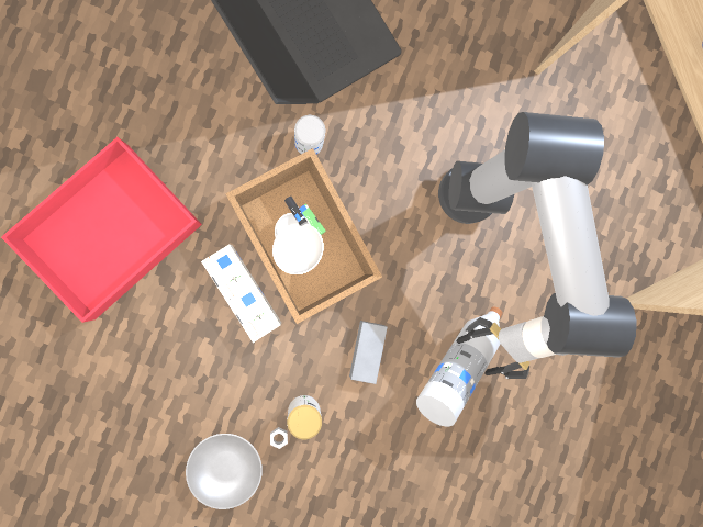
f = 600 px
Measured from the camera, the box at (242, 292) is 1.3m away.
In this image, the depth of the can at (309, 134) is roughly 1.3m.
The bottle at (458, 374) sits 1.2m from the camera.
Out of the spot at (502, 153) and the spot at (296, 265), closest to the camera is the spot at (502, 153).
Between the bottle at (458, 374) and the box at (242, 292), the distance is 0.5m.
